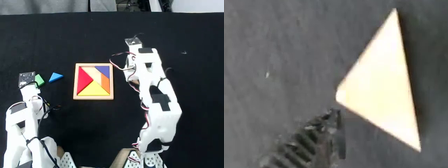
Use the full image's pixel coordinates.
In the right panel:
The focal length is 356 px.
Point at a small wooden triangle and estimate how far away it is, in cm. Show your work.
Position in the image: (383, 86)
Endpoints: (337, 92), (409, 79)
Apparent size = √((409 − 337)² + (92 − 79)²) = 73 px
True size ≈ 2.5 cm
Depth = focal length × true size / apparent size = 356 × 2.5 / 73 = 12.2 cm
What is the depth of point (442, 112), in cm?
12.7
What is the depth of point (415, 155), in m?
0.14
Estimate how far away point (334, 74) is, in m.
0.12
